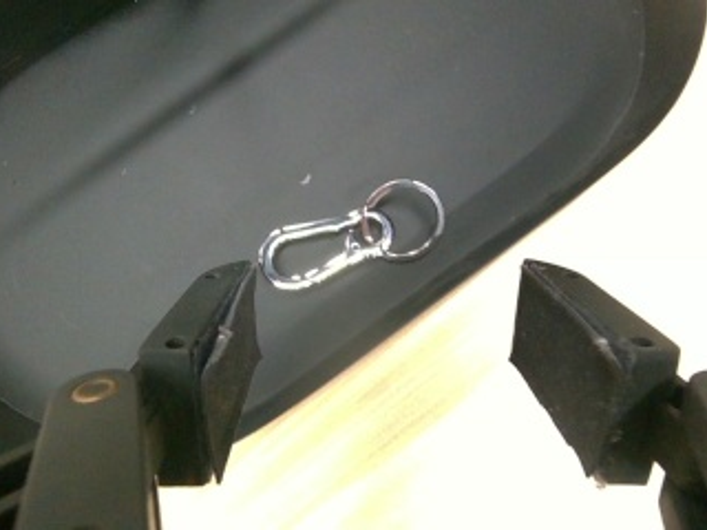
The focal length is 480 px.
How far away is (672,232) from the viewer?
192mm

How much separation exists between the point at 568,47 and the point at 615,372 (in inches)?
6.44

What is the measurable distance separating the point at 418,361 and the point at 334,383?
1.25 inches

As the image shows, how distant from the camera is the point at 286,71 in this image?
176 mm

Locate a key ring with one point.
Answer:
(347, 239)

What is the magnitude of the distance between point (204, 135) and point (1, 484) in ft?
0.440

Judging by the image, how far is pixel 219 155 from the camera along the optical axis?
0.172 m

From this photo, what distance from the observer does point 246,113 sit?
174 mm

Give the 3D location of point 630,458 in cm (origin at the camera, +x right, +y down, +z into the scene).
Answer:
(4.2, 3.0, 7.4)

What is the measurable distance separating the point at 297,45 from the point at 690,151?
0.162 m

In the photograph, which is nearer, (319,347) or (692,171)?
(319,347)

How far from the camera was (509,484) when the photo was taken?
179 millimetres

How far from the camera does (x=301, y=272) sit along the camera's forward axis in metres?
0.173

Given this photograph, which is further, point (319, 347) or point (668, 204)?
point (668, 204)

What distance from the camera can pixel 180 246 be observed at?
6.64 inches

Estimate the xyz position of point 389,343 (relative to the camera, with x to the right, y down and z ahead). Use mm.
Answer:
(13, 29, 176)

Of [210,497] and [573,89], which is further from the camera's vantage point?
[573,89]

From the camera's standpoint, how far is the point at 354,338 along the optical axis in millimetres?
174

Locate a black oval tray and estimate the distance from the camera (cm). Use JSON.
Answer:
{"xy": [93, 166], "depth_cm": 16.6}
